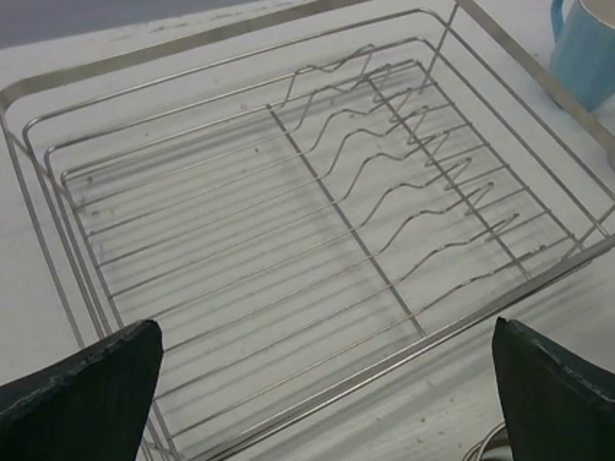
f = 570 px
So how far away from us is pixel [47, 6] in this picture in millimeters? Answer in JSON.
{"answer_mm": 632}
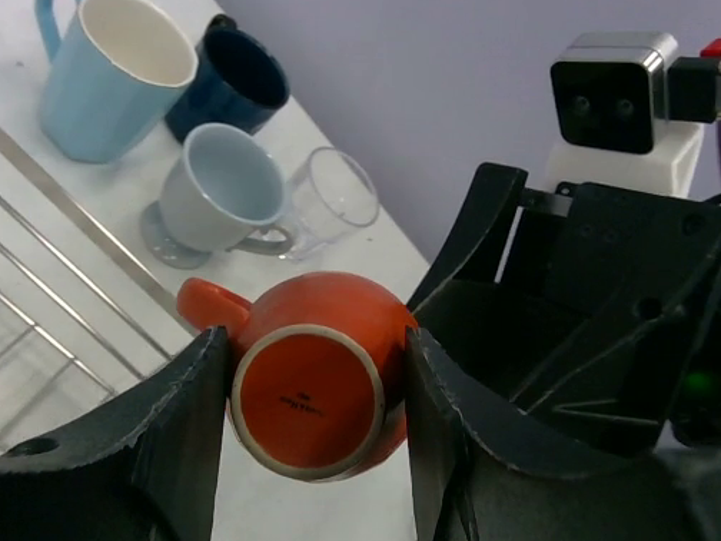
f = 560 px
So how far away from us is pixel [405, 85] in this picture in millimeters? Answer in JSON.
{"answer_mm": 676}
